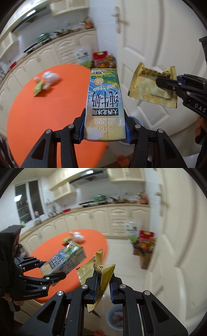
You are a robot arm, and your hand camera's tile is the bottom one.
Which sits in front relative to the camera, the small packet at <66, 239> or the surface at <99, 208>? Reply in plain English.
Going with the small packet at <66, 239>.

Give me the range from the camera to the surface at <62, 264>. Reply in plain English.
Roughly 0.15 m.

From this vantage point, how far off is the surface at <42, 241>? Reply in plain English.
The camera is 1.30 m from the surface at <42, 241>.

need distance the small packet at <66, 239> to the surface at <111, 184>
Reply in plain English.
Around 1.92 m.

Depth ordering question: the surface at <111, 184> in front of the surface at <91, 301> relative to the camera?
no

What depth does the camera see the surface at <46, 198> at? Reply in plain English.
That's 1.47 m.

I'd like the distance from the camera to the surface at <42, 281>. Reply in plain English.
The surface at <42, 281> sits about 0.11 m away.

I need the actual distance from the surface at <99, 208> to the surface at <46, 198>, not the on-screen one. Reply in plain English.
Best guess: 1.68 m.

